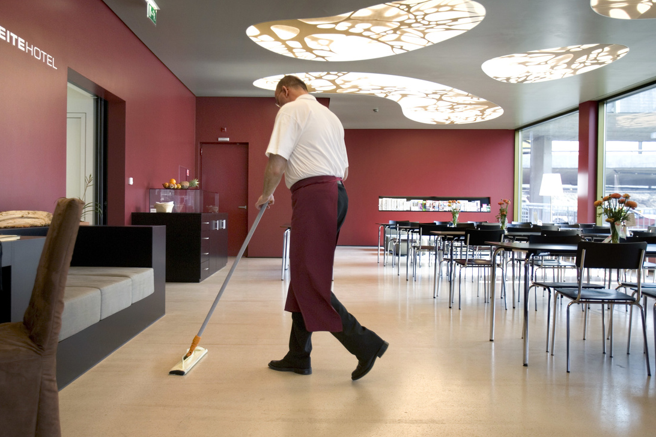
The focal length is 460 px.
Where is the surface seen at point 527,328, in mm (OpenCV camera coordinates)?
(1122, 623, 2652)

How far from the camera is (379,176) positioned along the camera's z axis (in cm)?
1207

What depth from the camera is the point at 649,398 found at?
222 cm

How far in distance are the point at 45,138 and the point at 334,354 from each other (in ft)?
9.50

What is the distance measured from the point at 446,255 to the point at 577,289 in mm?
4332

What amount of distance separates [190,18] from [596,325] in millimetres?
4985

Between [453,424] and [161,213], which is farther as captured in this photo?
[161,213]

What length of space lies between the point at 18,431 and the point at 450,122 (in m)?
11.3

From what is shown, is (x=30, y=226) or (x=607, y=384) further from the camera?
(x=30, y=226)

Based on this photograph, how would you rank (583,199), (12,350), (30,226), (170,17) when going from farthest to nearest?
1. (583,199)
2. (170,17)
3. (30,226)
4. (12,350)

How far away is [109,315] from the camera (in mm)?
2590

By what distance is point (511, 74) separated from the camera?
7331 mm

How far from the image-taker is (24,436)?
4.26 feet

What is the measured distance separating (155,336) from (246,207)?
5.60 m

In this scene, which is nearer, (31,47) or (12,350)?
(12,350)

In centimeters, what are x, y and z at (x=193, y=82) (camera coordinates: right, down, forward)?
(-223, -225, 754)

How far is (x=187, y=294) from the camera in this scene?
4.78 m

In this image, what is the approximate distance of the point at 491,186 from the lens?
40.1ft

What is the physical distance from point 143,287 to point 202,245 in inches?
101

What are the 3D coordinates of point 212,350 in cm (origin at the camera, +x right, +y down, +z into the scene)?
(-71, 81, 282)

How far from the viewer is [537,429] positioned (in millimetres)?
1856

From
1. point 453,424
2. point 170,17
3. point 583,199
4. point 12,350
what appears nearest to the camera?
point 12,350

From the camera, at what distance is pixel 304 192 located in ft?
7.45
